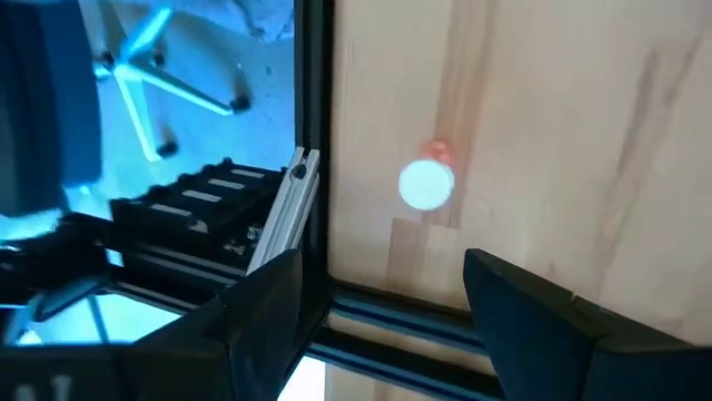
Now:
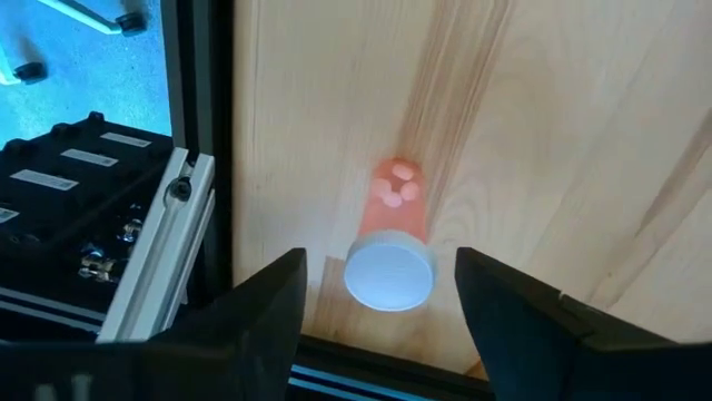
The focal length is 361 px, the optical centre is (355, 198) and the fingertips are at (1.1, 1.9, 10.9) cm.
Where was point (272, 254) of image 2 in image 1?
[355, 221]
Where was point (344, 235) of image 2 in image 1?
[404, 201]
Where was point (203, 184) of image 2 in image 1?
[312, 167]
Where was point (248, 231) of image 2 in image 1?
[340, 205]
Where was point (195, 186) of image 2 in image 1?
[308, 169]
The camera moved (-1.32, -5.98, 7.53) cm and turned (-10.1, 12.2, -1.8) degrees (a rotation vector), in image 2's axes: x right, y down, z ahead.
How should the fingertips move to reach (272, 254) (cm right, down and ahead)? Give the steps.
Match in image 1: (355, 221)
Lens distortion: small
With the camera's turn undone = (355, 221) rotated by (10.1, -12.2, 1.8) degrees = (277, 155)
Disparity in y = 155 − 254 = -99 px
Pixels from centre = 155 − 198 = -43 px
Depth = (focal length × move down − pixels from centre × move ahead) / disparity = (361 × (-5.98) − (-43) × 7.53) / (-99) = (-2158.78 − (-323.79)) / (-99) = -1834.99 / (-99) = 18.5 cm
Right of the camera = (x − centre x) × depth / focal length = (272 − 355) × 18.5 / 361 = -4.3 cm
Down from the camera = (y − centre y) × depth / focal length = (254 − 198) × 18.5 / 361 = 2.9 cm
From the fingertips = (right, down, depth) − fingertips = (-4.3, 2.9, 18.5) − (1.1, 1.9, 10.9) = (-5.4, 1.0, 7.6) cm
Would the fingertips close on that exact spot? no
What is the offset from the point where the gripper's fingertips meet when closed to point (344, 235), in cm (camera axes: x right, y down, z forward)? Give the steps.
Match in image 1: (404, 201)
Lens distortion: small
With the camera's turn undone = (404, 201) rotated by (10.1, -12.2, 1.8) degrees = (328, 137)
Disparity in y = 137 − 235 = -98 px
Pixels from centre = 137 − 198 = -61 px
Depth = (focal length × move down − pixels from centre × move ahead) / disparity = (361 × (-5.98) − (-61) × 7.53) / (-98) = (-2158.78 − (-459.33)) / (-98) = -1699.45 / (-98) = 17.3 cm
Right of the camera = (x − centre x) × depth / focal length = (344 − 355) × 17.3 / 361 = -0.5 cm
Down from the camera = (y − centre y) × depth / focal length = (235 − 198) × 17.3 / 361 = 1.8 cm
From the fingertips = (right, down, depth) − fingertips = (-0.5, 1.8, 17.3) − (1.1, 1.9, 10.9) = (-1.6, -0.1, 6.4) cm
Would the fingertips close on that exact spot? no
